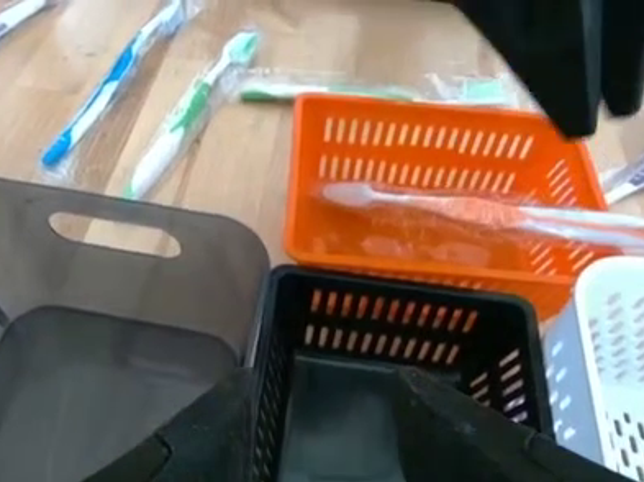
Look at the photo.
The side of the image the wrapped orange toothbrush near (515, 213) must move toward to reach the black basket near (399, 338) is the left.
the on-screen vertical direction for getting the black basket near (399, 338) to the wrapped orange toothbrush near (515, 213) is up
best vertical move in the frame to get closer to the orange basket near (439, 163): up
